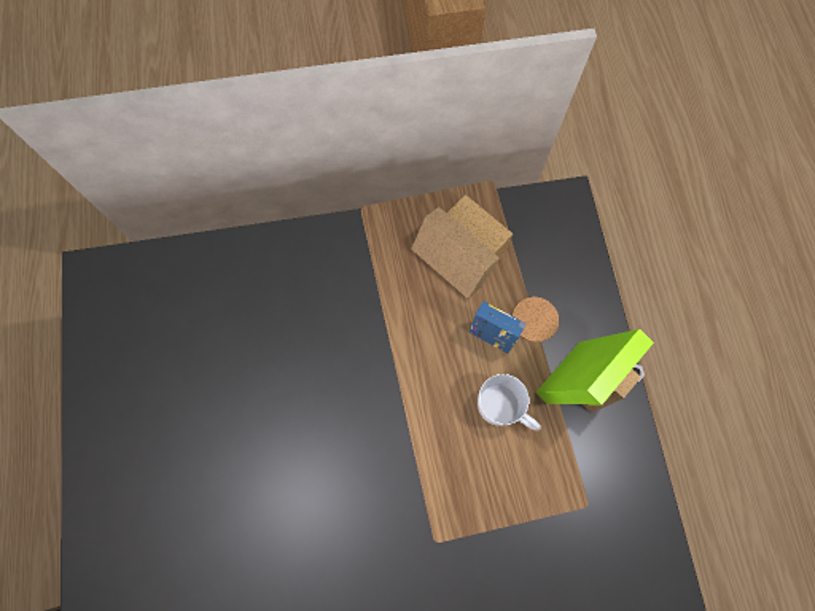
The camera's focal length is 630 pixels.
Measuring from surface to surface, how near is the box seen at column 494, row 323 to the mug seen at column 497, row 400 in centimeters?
5.8

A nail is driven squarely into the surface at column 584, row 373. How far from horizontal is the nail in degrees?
12

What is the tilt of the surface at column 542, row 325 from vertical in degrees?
90

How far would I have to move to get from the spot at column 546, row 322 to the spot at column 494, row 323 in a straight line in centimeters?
18.0

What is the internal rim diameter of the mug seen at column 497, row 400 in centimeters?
8.8

